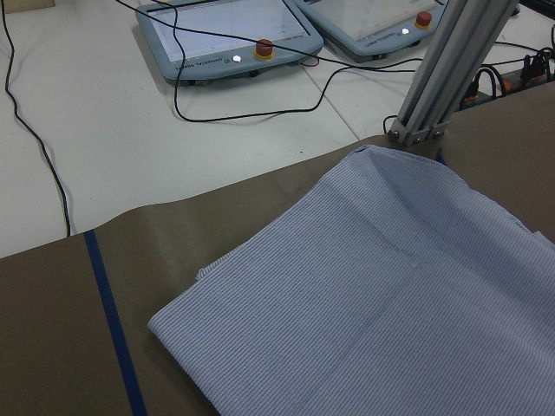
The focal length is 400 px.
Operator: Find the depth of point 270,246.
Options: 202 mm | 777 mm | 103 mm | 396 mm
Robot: 396 mm
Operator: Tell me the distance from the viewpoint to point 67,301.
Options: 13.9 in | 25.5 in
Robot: 13.9 in
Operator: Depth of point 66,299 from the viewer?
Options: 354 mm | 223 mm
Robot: 354 mm
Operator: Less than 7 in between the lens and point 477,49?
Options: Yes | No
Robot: No
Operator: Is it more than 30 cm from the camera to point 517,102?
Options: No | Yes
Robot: Yes
